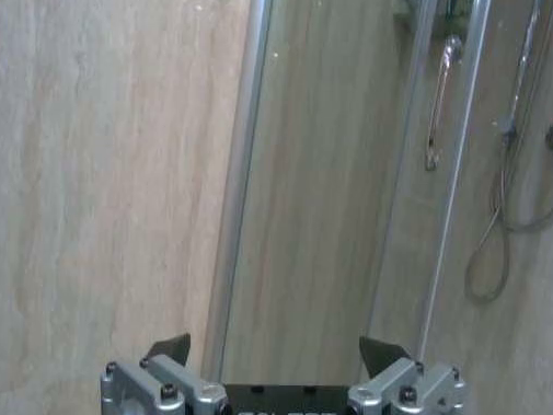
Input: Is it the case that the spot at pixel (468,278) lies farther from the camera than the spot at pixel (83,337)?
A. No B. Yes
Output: B.
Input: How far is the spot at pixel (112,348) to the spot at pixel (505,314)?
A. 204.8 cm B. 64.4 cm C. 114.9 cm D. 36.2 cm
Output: C.
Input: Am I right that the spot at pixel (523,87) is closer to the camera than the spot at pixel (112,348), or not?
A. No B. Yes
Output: A.
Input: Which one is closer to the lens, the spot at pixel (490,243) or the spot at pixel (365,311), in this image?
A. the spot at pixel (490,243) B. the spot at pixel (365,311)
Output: B.
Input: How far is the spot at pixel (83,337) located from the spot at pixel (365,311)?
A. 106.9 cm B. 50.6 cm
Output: B.
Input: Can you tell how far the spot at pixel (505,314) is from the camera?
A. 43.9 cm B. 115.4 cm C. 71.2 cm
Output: B.
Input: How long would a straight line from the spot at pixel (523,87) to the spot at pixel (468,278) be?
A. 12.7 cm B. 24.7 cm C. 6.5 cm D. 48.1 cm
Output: D.
